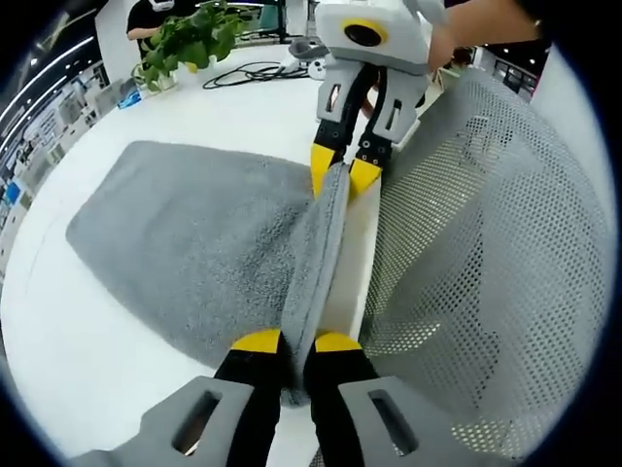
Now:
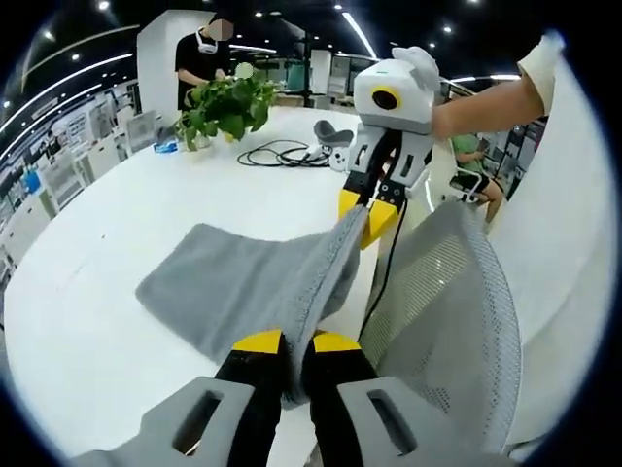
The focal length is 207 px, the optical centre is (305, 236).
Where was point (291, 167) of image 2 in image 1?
[263, 81]
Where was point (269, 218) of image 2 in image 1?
[233, 123]
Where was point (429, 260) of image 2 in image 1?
[459, 139]
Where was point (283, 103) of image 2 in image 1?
[257, 45]
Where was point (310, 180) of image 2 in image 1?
[286, 92]
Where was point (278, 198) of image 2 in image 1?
[246, 105]
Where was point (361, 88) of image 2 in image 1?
moved
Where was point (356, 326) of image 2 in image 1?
[366, 239]
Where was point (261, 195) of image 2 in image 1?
[226, 106]
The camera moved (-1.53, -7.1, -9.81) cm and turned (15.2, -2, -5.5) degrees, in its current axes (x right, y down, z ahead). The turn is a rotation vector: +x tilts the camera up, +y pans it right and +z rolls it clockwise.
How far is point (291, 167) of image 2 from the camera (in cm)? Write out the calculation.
Match in image 1: (263, 81)
Lens distortion: too large to triangulate
Estimated depth ≈ 59.1 cm
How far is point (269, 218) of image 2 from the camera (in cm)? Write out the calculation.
Match in image 1: (233, 123)
Lens distortion: too large to triangulate
Estimated depth ≈ 41.3 cm
